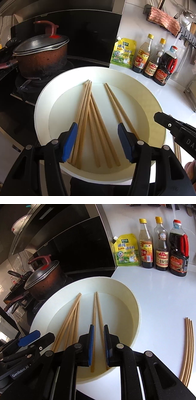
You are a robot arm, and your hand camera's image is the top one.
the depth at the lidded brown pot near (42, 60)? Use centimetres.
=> Its depth is about 19.3 cm.
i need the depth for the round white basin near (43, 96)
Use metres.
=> Depth: 0.171 m.
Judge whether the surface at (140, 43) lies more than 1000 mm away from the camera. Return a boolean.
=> false
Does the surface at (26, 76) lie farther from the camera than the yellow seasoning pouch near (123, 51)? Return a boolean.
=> false
